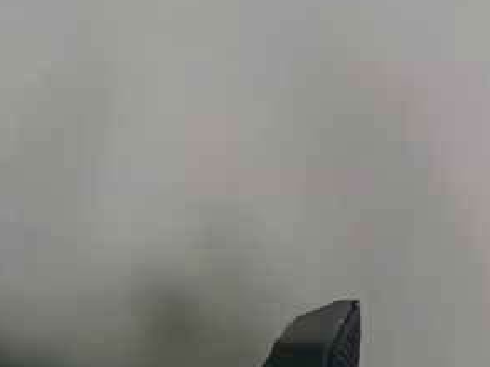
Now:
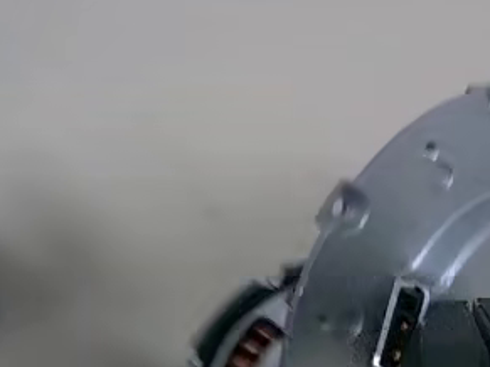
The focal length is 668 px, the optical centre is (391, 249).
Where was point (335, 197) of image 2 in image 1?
moved
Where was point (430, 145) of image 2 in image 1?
moved
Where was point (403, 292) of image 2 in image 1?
moved
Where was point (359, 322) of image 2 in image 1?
moved
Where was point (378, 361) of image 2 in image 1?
moved
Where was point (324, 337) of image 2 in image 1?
moved
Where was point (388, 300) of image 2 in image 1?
moved
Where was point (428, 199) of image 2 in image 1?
out of view
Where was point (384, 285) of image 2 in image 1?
moved
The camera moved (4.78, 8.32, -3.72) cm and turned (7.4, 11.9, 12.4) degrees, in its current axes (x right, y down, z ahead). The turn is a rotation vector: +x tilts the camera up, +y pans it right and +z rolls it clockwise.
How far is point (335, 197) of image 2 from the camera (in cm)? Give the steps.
Match in image 1: it moved, so can't triangulate
Depth ≈ 10.0 cm
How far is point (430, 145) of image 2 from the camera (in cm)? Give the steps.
Match in image 1: it moved, so can't triangulate
Depth ≈ 10.6 cm
